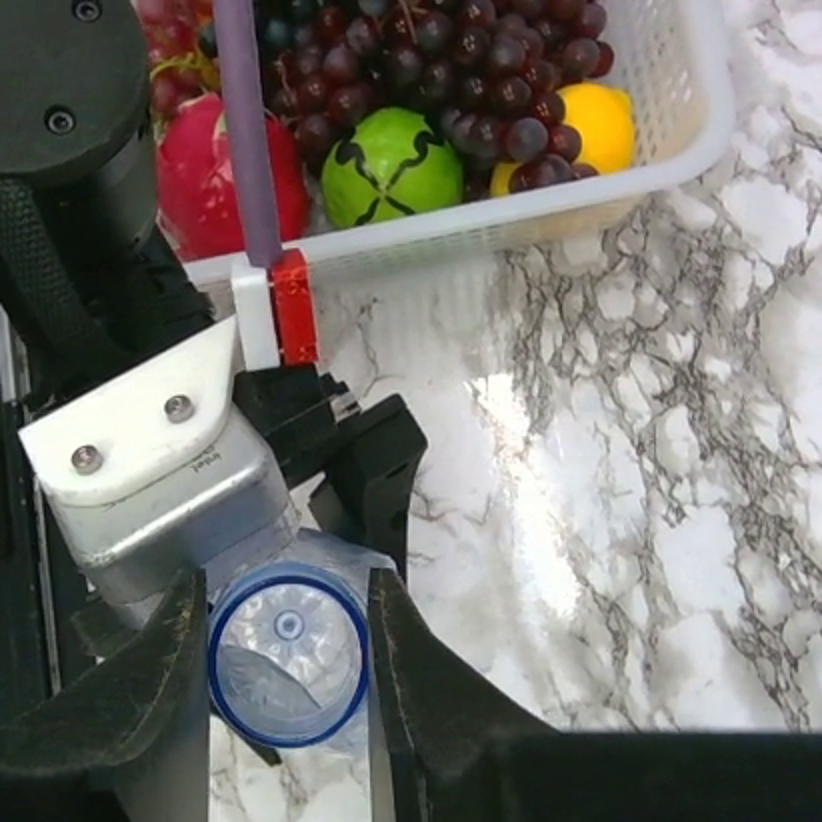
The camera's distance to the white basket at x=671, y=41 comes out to 39.8cm.
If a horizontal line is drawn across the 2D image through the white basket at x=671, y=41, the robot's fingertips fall below it.
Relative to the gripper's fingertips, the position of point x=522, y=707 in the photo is lower.
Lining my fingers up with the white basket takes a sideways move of 18.3cm right.
